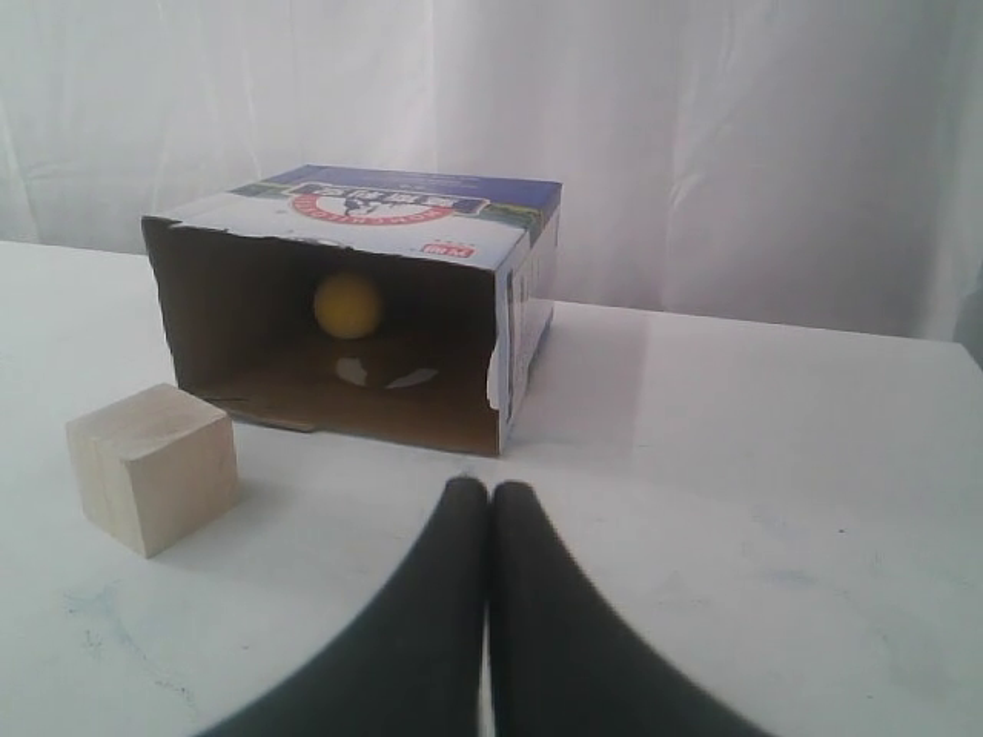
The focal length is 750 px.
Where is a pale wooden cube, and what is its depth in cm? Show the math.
Pixel: (155, 465)
Edge pixels: (82, 501), (232, 437)
Apparent size = sqrt((232 - 82)^2 + (501 - 437)^2) = 163 px
True size: about 8.9 cm
Distance = focal length * true size / apparent size = 750 * 8.9 / 163 = 41.0 cm
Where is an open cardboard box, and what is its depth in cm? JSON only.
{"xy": [407, 208], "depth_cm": 55.9}
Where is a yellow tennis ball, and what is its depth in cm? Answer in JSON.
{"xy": [349, 304], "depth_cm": 65.5}
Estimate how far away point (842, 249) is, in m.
0.75
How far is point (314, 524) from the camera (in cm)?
43.4
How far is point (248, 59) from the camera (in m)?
0.83
